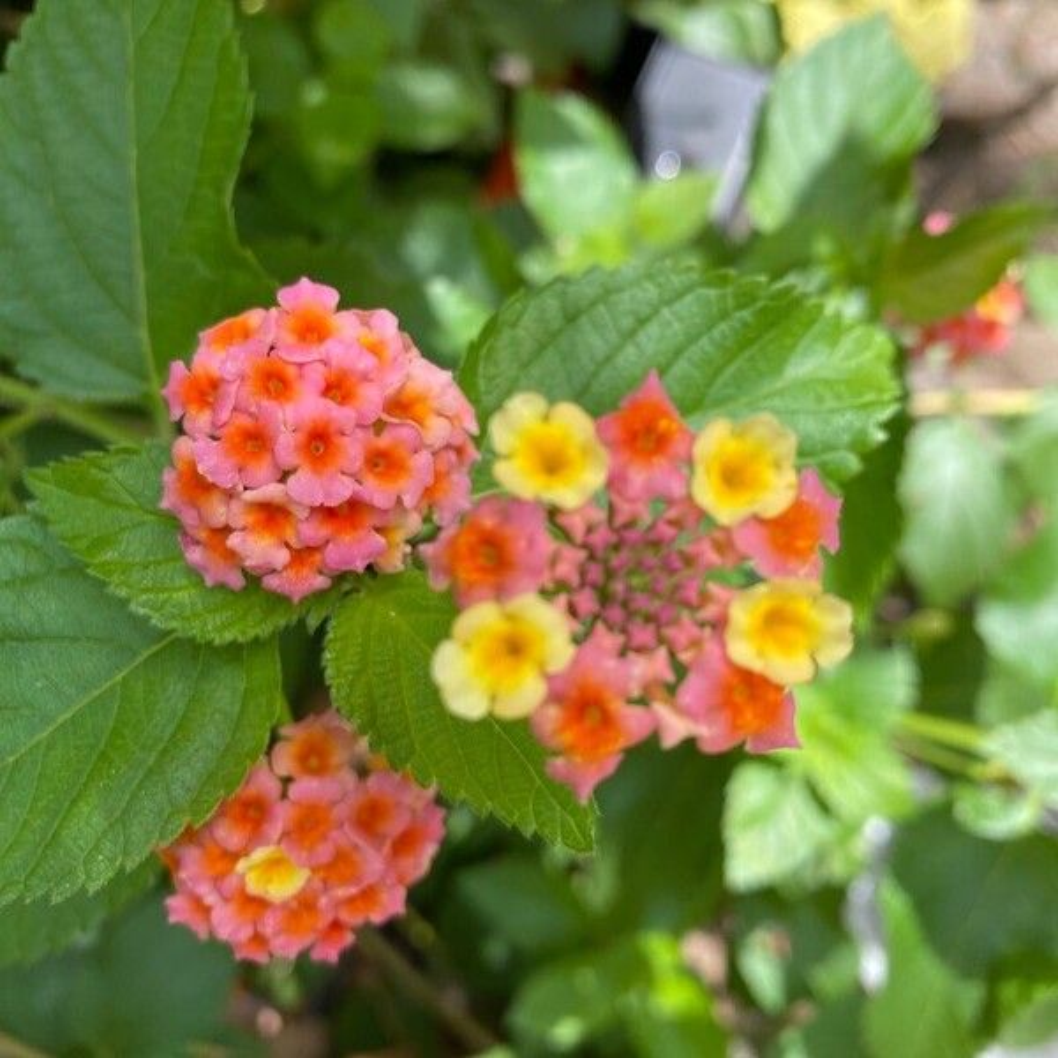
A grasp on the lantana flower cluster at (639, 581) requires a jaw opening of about 26mm.
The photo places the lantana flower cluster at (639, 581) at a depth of 130mm.
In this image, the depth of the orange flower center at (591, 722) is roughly 123mm.
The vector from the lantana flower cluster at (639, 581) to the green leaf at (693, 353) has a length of 20mm.
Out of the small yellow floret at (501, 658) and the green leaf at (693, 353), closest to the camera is the small yellow floret.
